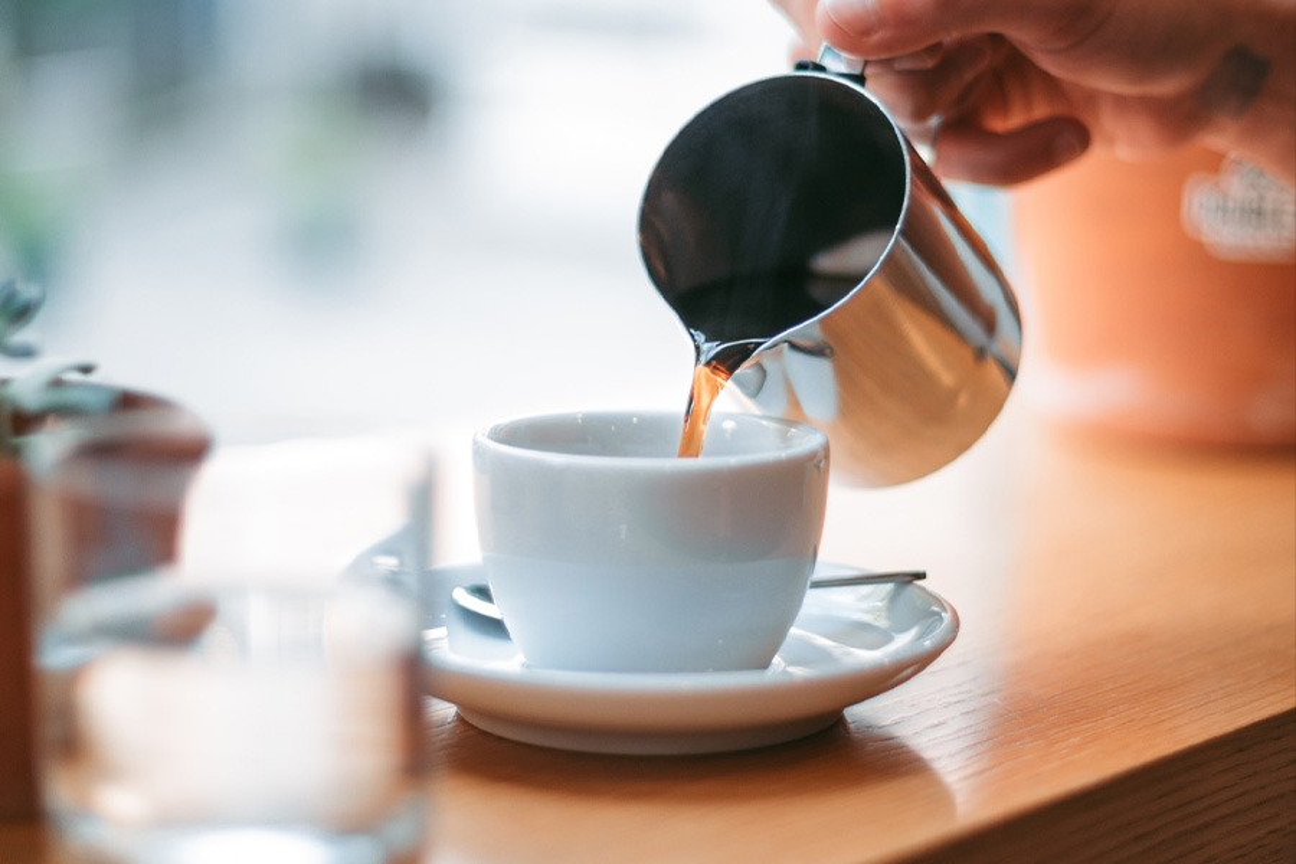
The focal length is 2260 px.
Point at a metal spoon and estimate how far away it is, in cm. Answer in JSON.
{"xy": [827, 579], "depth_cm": 61.0}
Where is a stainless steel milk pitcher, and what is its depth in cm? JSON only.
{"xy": [833, 274], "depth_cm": 67.5}
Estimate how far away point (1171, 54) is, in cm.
76.6
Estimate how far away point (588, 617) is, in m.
0.527
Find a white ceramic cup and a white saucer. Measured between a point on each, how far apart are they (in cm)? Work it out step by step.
White ceramic cup: at (650, 539), depth ≈ 51.5 cm
White saucer: at (689, 703), depth ≈ 49.3 cm
Gap in the image plane ≈ 3.6 cm
Depth gap = 51.5 - 49.3 = 2.2 cm
Straight-line distance = √(gap in the image plane² + depth gap²) = √(3.6² + 2.2²) = 4.2 cm
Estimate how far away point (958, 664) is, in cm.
60.1
